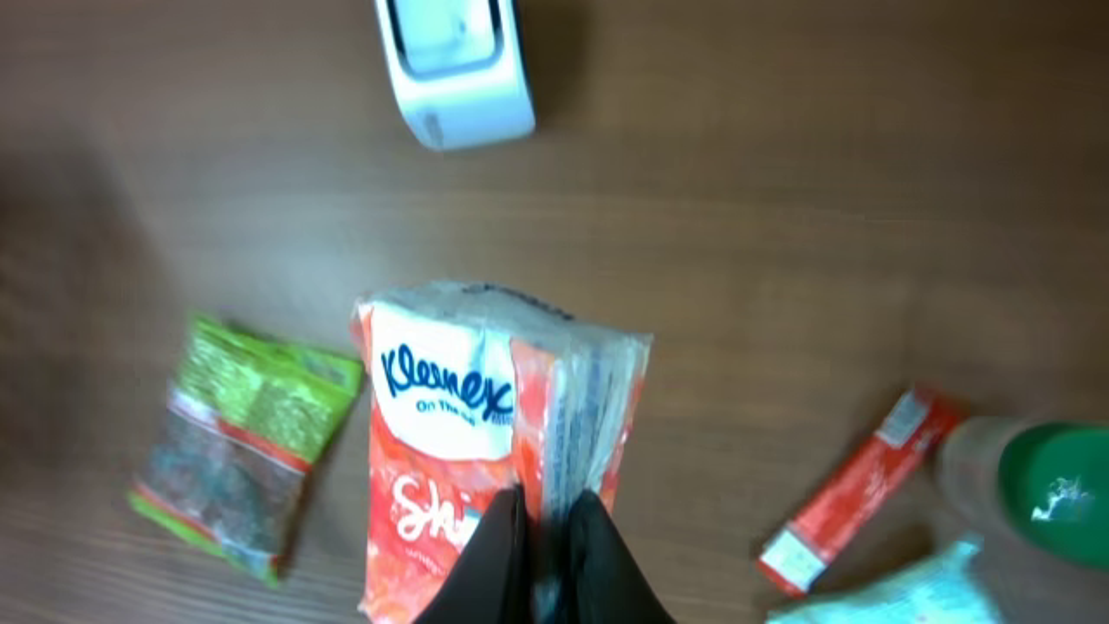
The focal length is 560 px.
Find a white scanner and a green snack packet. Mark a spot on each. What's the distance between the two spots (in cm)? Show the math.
White scanner: at (453, 40), depth ~ 36.3 cm
Green snack packet: at (264, 392), depth ~ 41.7 cm
Difference in the image plane ~ 28.0 cm
Depth difference = 41.7 - 36.3 = 5.4 cm
Distance = sqrt(difference in the image plane**2 + depth difference**2) = sqrt(28.0**2 + 5.4**2) = 28.5 cm
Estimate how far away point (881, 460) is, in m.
0.345
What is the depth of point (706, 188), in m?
0.394
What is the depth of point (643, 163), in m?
0.403
